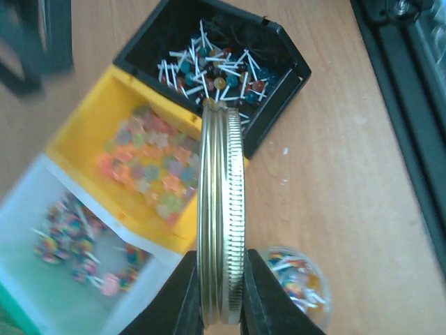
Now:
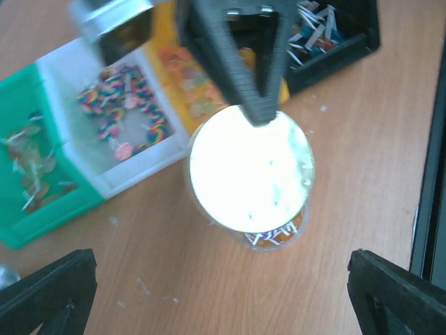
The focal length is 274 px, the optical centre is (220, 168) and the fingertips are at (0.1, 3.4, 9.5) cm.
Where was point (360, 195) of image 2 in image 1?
[362, 225]
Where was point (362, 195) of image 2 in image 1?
[364, 224]
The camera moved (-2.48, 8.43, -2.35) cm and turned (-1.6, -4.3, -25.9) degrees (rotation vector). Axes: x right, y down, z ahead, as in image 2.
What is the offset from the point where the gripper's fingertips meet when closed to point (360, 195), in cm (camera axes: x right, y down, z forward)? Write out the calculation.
In image 1: (362, 225)
Lens distortion: small
Corrected for the turn = (362, 225) rotated by (1.6, 4.3, 25.9) degrees = (348, 282)
Parallax in y = 282 - 195 = 87 px
Pixels from centre = 282 - 168 = 114 px
Depth = (focal length * move down - pixels from centre * move ahead) / parallax = (274 * 8.43 - 114 * (-2.35)) / 87 = (2309.82 - (-267.9)) / 87 = 2577.72 / 87 = 29.6 cm
Right of the camera ≈ 15.3 cm
Down from the camera ≈ 2.9 cm
From the fingertips = (right, down, depth) - fingertips = (15.3, 2.9, 29.6) - (0.1, 3.4, 9.5) = (15.2, -0.5, 20.1) cm
Between the fingers? no
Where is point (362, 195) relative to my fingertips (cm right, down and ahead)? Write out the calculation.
In image 1: (364, 224)
Lens distortion: small
Corrected for the turn = (364, 224) rotated by (1.6, 4.3, 25.9) degrees = (350, 282)
Parallax in y = 282 - 195 = 87 px
Pixels from centre = 282 - 168 = 114 px
Depth = (focal length * move down - pixels from centre * move ahead) / parallax = (274 * 8.43 - 114 * (-2.35)) / 87 = (2309.82 - (-267.9)) / 87 = 2577.72 / 87 = 29.6 cm
Right of the camera ≈ 15.5 cm
Down from the camera ≈ 2.9 cm
From the fingertips = (right, down, depth) - fingertips = (15.5, 2.9, 29.6) - (0.1, 3.4, 9.5) = (15.4, -0.5, 20.1) cm
Between the fingers? no
